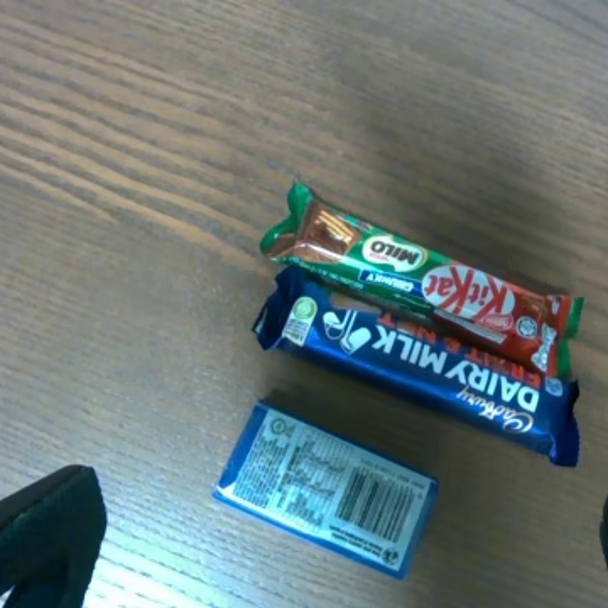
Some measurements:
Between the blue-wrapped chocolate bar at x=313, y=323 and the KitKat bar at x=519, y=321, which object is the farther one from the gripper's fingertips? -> KitKat bar
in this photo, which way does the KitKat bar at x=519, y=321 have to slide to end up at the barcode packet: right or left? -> left
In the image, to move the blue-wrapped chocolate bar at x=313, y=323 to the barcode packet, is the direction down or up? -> down
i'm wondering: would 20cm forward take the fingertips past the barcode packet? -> Yes.
